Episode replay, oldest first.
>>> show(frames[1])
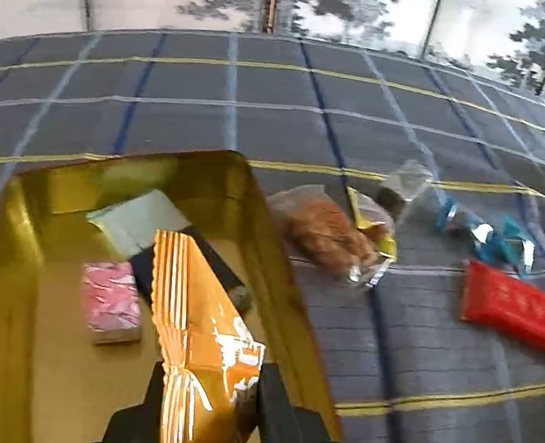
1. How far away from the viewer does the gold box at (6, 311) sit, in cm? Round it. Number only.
22
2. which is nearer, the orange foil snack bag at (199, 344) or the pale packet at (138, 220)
orange foil snack bag
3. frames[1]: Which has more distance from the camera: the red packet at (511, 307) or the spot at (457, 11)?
spot at (457, 11)
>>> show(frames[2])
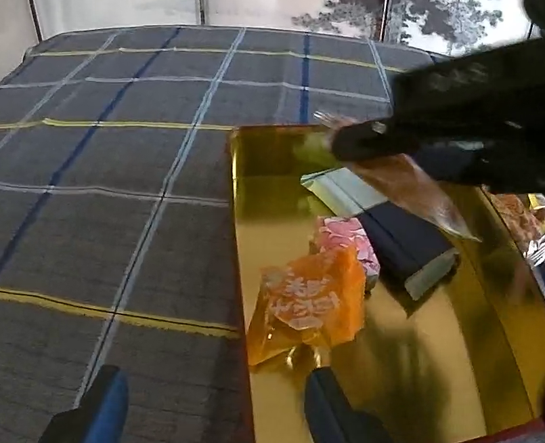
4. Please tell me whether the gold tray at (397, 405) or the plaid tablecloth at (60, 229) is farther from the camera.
plaid tablecloth
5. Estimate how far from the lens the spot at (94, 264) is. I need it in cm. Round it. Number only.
27
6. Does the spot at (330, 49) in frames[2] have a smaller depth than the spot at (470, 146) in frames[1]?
No.
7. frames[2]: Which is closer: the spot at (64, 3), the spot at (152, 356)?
spot at (152, 356)
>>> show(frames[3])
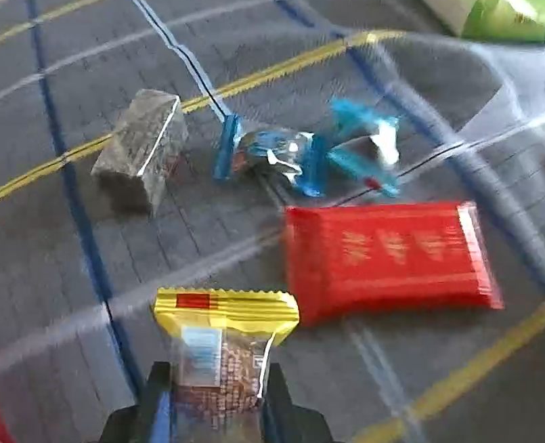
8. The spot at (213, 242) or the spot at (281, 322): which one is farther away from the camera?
spot at (213, 242)
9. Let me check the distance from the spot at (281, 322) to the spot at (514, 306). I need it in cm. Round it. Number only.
16
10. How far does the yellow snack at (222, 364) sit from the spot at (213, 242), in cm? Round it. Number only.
11
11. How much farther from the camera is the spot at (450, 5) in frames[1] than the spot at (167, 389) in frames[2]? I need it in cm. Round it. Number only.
86
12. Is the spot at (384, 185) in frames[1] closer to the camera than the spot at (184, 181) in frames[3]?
No.
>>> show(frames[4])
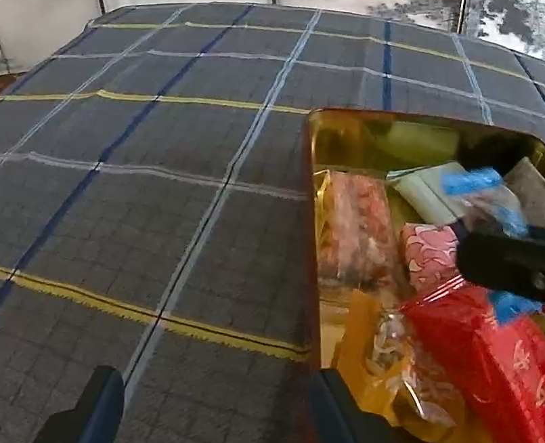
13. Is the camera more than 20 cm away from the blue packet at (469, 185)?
No.
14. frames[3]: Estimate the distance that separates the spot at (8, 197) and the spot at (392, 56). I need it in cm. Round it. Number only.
29
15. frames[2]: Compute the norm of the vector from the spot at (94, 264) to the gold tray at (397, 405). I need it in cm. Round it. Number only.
22
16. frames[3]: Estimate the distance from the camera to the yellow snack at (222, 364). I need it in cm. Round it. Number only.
11
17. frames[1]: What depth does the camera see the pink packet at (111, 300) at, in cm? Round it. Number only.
24
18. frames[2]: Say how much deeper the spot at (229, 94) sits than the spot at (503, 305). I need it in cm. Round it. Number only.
21
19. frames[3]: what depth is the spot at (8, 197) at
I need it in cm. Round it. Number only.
23
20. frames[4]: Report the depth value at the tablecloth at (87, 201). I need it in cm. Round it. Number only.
27
